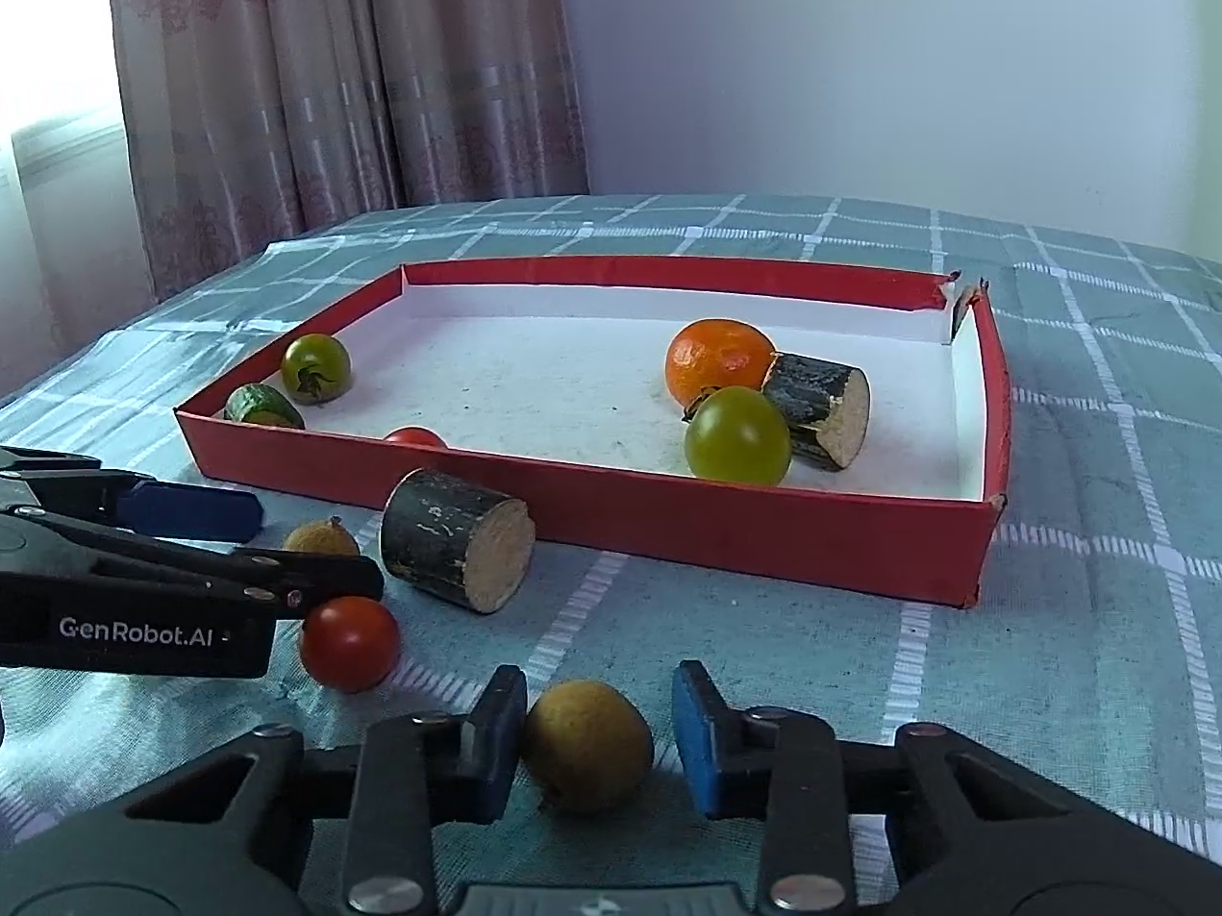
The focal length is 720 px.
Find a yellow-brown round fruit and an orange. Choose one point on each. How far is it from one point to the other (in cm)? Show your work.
Yellow-brown round fruit: at (586, 745), depth ≈ 12.4 cm
Orange: at (714, 355), depth ≈ 26.2 cm
Gap in the image plane ≈ 11.0 cm
Depth gap = 26.2 − 12.4 = 13.8 cm
Straight-line distance = √(gap in the image plane² + depth gap²) = √(11.0² + 13.8²) = 17.6 cm
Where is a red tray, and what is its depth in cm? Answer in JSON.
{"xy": [534, 363], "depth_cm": 34.0}
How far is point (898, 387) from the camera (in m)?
0.286
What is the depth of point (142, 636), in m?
0.125
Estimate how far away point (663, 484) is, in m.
0.192
